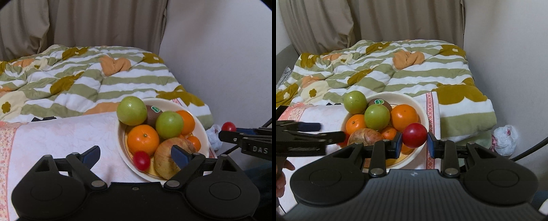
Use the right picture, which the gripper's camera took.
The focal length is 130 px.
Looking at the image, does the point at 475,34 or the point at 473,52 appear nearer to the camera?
the point at 475,34

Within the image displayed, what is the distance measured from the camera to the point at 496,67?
0.626 meters

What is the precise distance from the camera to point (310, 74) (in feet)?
2.679

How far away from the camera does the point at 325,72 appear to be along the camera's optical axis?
0.847m

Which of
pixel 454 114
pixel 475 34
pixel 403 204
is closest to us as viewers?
pixel 403 204

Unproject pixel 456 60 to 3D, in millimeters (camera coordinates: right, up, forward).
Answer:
(282, 286, 769)

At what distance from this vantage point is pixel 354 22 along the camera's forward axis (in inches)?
40.66

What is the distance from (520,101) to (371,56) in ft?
3.412

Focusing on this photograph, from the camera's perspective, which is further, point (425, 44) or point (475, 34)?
point (425, 44)

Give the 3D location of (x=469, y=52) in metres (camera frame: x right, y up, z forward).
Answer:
(0.501, 0.464, 0.988)

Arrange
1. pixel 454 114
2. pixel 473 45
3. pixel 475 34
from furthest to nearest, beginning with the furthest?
pixel 473 45 > pixel 475 34 > pixel 454 114

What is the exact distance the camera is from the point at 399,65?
2.575 feet

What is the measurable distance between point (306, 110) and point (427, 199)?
20.01 inches

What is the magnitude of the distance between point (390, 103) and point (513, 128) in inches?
23.44

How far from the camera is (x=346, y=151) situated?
8.1cm

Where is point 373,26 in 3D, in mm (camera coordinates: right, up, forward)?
(-430, 837, 1122)

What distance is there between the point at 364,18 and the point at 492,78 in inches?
50.80

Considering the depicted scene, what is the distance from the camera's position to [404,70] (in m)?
0.781

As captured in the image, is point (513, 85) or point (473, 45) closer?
point (513, 85)

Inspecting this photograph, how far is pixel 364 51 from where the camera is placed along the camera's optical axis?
101.1 cm

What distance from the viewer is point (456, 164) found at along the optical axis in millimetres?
64

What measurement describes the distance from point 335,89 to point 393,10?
0.935 m
